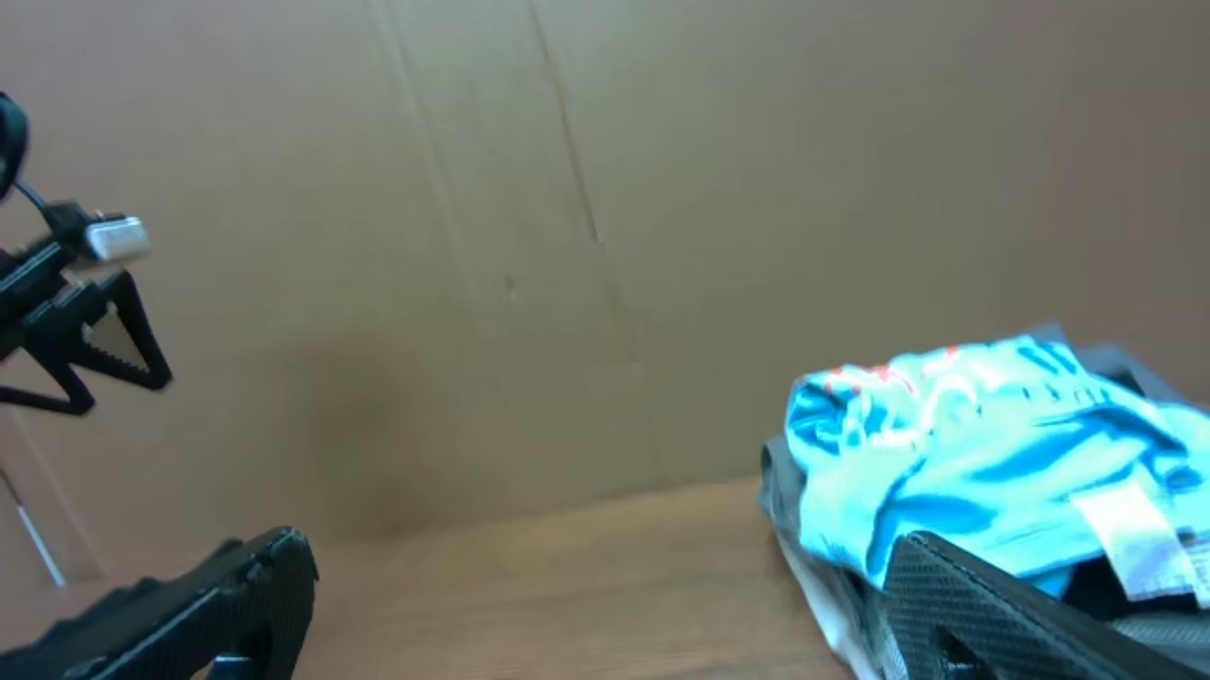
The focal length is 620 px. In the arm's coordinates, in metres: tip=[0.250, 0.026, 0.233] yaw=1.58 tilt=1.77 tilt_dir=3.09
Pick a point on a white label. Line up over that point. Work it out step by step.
White label: at (1144, 550)
Where the gripper would land: below the picture
Error right in the picture ≈ 0.198 m
Error up in the picture ≈ 0.149 m
Picture right, in the arm's axes = (cos(yaw), sin(yaw)) = (cos(1.58), sin(1.58)) = (-0.009, 1.000)
Picture up, in the arm's axes = (-sin(yaw), cos(yaw)) = (-1.000, -0.009)
Move = error right × picture right + error up × picture up = 0.198 × (-0.009, 1.000) + 0.149 × (-1.000, -0.009) = (-0.151, 0.197) m
New position = tip + move = (0.250, 0.026) + (-0.151, 0.197) = (0.099, 0.223) m
Length of the move = √((-0.151)² + 0.197²) = 0.248 m
Lined up already (within 0.02 m)? 0.248 ≥ 0.02, so no
